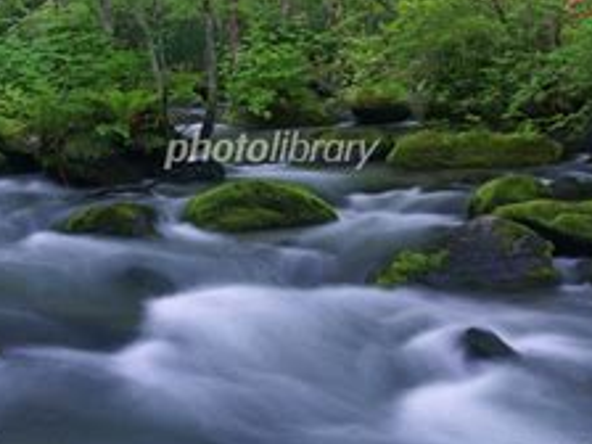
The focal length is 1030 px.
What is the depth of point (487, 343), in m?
6.916
